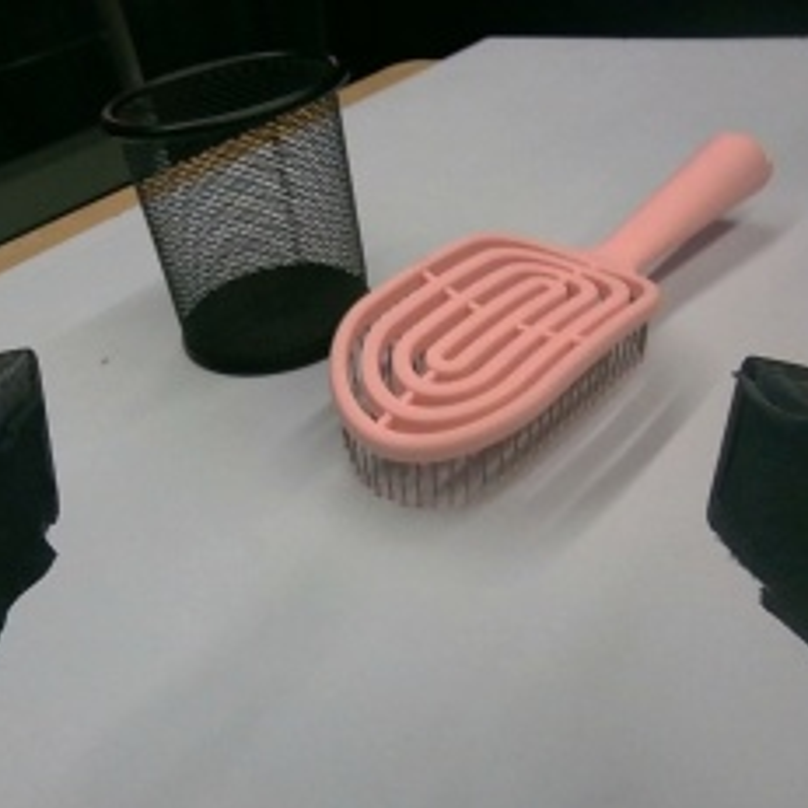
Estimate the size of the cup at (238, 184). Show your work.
Physical span ≈ 12.8 cm
Edge pixels: (215, 65), (276, 370)
Apparent span = sqrt((276 - 215)^2 + (370 - 65)^2) = 311 px
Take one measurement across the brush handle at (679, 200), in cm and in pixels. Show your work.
Physical span ≈ 2.2 cm
Edge pixels: (666, 186), (705, 227)
Apparent span = sqrt((705 - 666)^2 + (227 - 186)^2) = 57 px
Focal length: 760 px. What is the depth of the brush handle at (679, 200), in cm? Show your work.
Depth = focal length * physical span / apparent span = 760 * 2.2 / 57 = 29.3 cm
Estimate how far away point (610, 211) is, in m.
0.361
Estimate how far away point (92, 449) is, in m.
0.284
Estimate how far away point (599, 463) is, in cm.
23.1
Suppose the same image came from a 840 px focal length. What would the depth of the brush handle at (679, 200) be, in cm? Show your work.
Depth = focal length * physical span / apparent span = 840 * 2.2 / 57 = 32.4 cm
